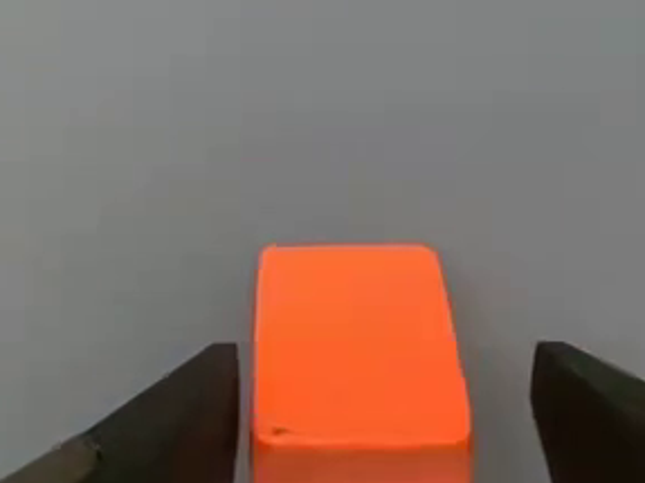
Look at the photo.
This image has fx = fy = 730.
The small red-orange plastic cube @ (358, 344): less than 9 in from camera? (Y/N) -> Y.
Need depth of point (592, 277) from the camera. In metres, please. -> It's roughly 0.123 m from the lens.
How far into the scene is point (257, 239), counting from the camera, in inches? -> About 4.9 in from the camera.
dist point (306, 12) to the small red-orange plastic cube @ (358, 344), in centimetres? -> They're about 6.5 cm apart.
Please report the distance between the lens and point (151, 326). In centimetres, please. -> That's 12.3 cm.
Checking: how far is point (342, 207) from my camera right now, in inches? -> Its depth is about 4.9 in.
